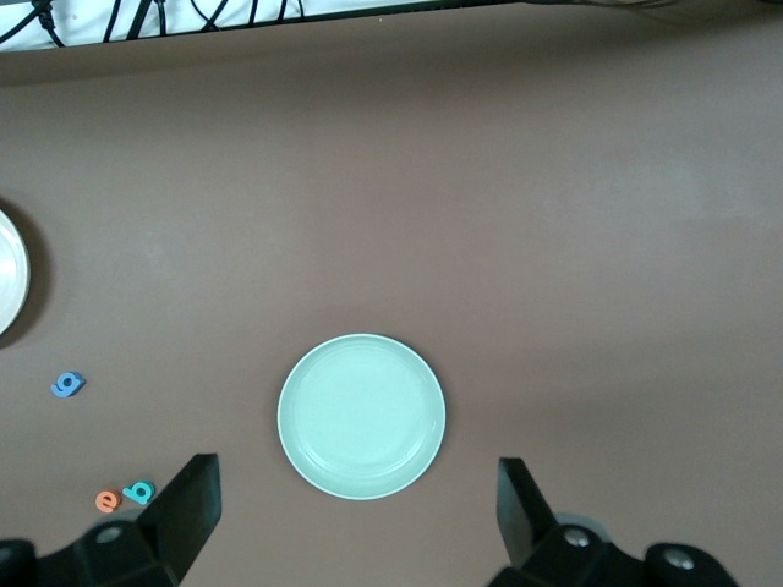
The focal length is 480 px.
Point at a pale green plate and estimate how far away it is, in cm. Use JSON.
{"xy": [360, 409], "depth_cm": 57.9}
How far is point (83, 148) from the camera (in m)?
0.569
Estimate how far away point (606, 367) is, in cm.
58.8
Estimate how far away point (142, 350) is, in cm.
57.6
